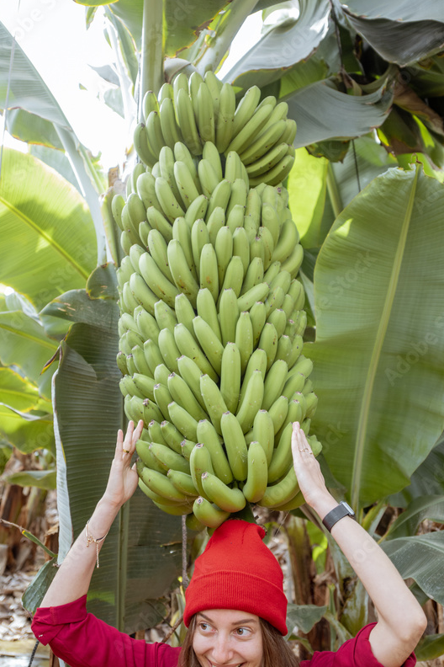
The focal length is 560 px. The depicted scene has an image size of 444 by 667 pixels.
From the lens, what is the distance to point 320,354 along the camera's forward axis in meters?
1.82

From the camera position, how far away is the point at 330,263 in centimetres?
177

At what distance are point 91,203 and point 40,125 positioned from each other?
586 mm

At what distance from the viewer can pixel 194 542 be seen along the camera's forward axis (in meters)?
2.50

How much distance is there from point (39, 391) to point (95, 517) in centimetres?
171

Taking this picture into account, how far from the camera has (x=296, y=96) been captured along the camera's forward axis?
2.21 metres

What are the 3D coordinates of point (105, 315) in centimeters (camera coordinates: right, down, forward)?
(-36, -6, 173)

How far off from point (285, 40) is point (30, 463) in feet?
15.3

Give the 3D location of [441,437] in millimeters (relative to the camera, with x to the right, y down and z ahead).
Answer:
(897, 425, 2275)

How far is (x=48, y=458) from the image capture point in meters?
5.53

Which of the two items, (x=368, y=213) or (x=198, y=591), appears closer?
(x=198, y=591)

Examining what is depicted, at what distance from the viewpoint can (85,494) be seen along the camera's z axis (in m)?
1.58

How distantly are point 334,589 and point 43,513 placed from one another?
4740 mm

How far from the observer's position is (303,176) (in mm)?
2864

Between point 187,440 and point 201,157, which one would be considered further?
point 201,157

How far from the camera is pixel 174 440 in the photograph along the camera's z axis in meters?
1.02

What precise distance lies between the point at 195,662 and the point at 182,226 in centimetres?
86

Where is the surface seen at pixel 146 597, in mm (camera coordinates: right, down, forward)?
(-241, 847, 1798)

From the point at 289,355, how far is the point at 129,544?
1002 mm

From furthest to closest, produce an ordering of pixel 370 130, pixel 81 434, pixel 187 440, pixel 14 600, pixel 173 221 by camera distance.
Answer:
pixel 14 600, pixel 370 130, pixel 81 434, pixel 173 221, pixel 187 440

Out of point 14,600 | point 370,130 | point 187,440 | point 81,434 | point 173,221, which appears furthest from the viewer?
point 14,600

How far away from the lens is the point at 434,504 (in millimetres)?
2078

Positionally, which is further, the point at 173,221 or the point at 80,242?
the point at 80,242
